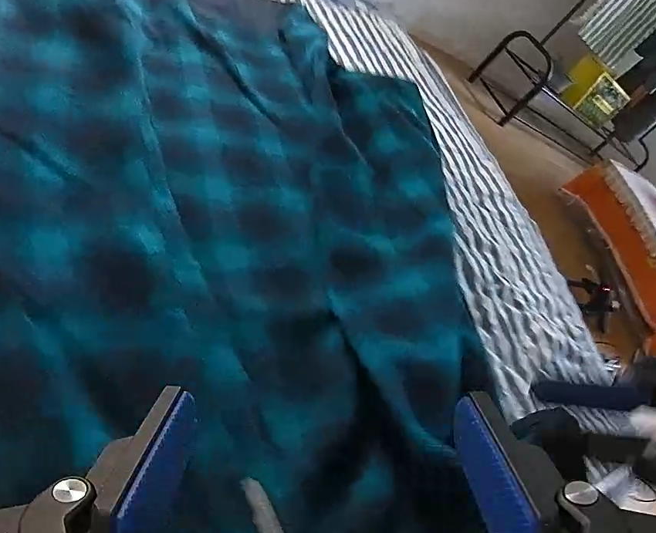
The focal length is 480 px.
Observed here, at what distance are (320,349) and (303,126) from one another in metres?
0.20

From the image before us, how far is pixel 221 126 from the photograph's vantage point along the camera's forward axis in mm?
331

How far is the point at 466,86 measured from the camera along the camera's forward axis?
6.638ft

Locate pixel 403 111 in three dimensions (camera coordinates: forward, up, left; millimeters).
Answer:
(426, 145, -71)

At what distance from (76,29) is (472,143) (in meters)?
0.53

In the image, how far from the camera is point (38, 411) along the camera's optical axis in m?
0.16

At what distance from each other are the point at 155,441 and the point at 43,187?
0.18 m

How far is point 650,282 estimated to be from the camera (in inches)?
62.48

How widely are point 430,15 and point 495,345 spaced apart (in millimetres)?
1939

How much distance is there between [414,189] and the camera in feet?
1.26

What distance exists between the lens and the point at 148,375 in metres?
0.20

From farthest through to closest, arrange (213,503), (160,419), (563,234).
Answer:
1. (563,234)
2. (213,503)
3. (160,419)

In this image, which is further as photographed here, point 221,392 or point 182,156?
point 182,156

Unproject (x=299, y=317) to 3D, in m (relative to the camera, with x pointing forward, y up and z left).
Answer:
(0.274, -0.029, 0.017)

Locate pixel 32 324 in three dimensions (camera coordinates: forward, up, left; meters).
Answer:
(0.178, -0.025, 0.129)

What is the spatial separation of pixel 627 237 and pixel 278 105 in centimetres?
179.9

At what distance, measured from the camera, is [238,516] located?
0.612 feet

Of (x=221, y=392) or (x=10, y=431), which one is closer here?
(x=10, y=431)

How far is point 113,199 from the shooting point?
0.23m

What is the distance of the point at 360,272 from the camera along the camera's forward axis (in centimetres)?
31.7

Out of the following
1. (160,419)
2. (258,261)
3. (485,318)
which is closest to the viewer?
(160,419)

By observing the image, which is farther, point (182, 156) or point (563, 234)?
point (563, 234)

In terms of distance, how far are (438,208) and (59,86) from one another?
29.6 cm
